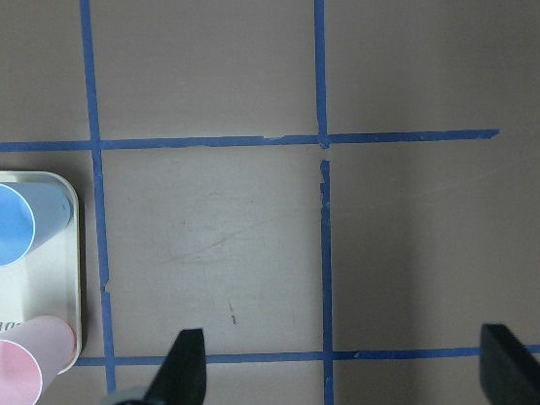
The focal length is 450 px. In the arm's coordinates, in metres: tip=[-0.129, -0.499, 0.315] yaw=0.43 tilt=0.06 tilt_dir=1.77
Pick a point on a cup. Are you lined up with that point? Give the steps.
Cup: pixel (31, 211)
Going straight down, the gripper lands at: (315, 211)
Gap right in the image ≈ -0.253 m
Gap up in the image ≈ 0.016 m
Image right, in the arm's axes = (cos(yaw), sin(yaw)) = (cos(0.43), sin(0.43)) = (0.909, 0.417)
Image up, in the arm's axes = (-sin(yaw), cos(yaw)) = (-0.417, 0.909)
Move = gap right · image right + gap up · image up = -0.253 · (0.909, 0.417) + 0.016 · (-0.417, 0.909) = (-0.237, -0.091) m
Target = tip + move = (-0.129, -0.499) + (-0.237, -0.091) = (-0.366, -0.590) m
Length of the move = √((-0.237)² + (-0.091)²) = 0.254 m
Lined up (within 0.02 m)? 0.254 ≥ 0.02, so no
